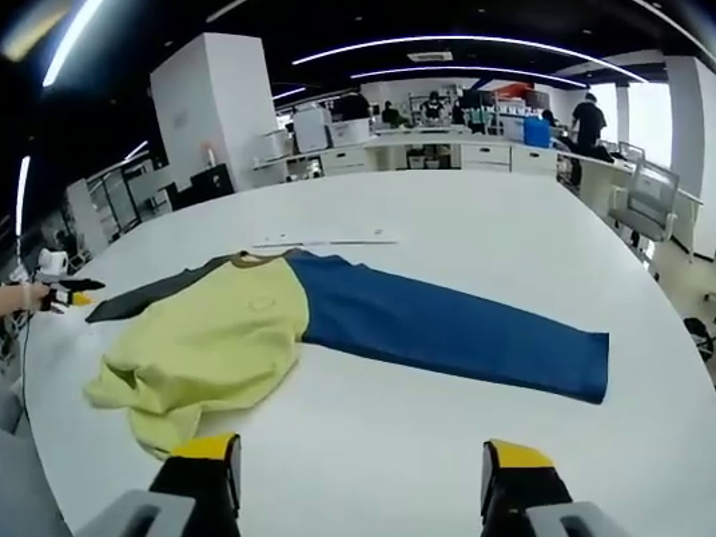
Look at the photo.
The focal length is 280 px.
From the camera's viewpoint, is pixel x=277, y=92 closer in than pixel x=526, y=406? No.
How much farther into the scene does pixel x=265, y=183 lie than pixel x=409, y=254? 2.560 metres.
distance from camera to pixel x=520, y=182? 0.729 metres.
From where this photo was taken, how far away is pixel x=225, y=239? 0.627 metres.
